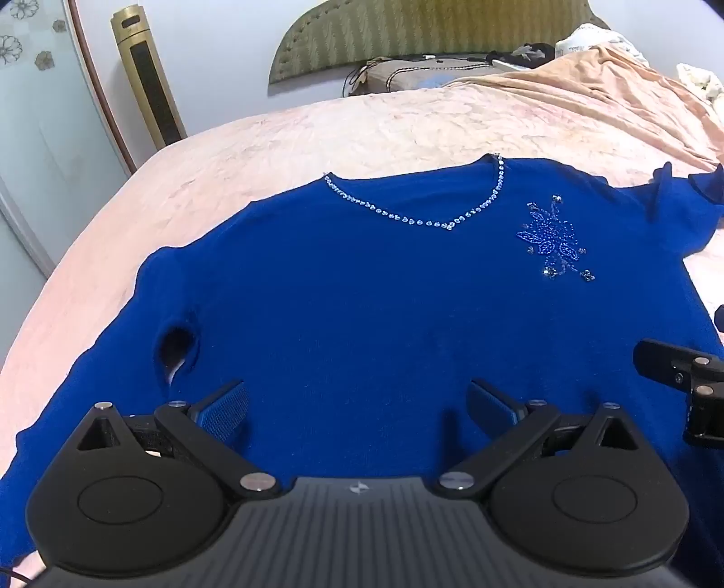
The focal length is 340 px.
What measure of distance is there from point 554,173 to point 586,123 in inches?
10.31

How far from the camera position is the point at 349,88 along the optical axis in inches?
48.58

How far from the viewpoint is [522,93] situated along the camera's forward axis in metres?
0.519

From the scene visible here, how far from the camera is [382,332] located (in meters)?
0.205

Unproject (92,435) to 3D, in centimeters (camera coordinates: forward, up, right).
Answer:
(6.8, -3.9, -7.6)

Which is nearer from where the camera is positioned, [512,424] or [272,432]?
[512,424]

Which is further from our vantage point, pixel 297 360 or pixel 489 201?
pixel 489 201

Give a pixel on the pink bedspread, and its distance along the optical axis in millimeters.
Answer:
(316, 135), 476 millimeters

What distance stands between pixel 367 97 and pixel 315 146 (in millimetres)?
280

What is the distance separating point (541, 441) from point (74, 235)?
49.60 inches

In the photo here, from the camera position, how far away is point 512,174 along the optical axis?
308mm

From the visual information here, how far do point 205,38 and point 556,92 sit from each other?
51.02 inches

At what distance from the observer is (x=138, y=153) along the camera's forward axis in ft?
4.062

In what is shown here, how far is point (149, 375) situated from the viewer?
203 millimetres

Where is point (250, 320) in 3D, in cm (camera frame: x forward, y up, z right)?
(22.8, -1.5, -7.4)

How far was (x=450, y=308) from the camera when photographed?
0.688 ft

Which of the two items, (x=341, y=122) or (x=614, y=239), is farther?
(x=341, y=122)

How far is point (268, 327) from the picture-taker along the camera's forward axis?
0.725ft
